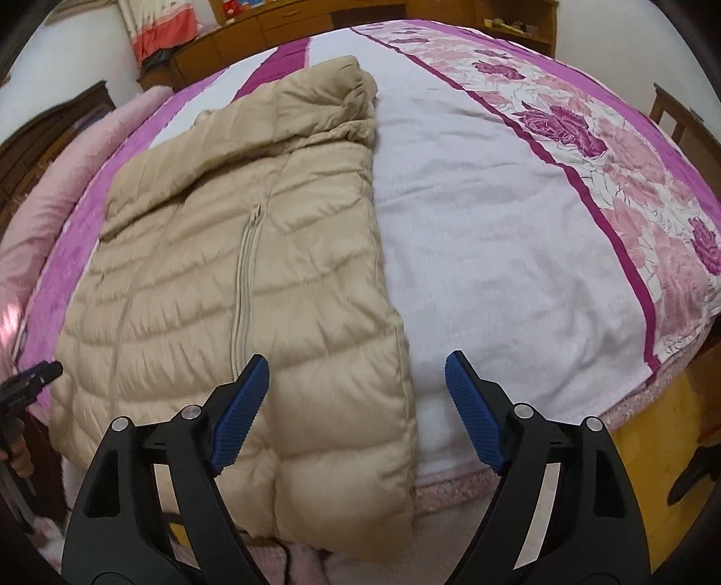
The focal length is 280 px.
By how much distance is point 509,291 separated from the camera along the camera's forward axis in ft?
0.47

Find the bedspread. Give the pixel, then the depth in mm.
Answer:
[495, 234], 168 mm

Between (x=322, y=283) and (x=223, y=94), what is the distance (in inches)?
30.47

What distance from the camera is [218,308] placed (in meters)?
0.15

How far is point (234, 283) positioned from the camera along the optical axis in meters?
0.16

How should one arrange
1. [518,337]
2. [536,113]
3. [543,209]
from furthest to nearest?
[536,113], [543,209], [518,337]

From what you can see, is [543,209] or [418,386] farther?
[543,209]

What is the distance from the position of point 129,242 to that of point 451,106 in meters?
0.43

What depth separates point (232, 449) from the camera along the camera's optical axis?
0.226ft

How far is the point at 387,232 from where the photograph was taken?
0.19 m

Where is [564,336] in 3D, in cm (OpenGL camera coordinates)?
(12.1, -2.9, -12.4)

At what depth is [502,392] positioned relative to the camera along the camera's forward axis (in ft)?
0.27

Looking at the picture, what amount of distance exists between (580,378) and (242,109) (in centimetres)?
40.0

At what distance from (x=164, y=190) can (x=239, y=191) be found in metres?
0.14

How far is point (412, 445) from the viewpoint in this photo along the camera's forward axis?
10.2 centimetres

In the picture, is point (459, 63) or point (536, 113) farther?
point (459, 63)

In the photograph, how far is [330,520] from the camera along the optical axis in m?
0.09

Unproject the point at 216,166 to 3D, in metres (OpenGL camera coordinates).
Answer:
(-0.152, 0.131, -0.249)
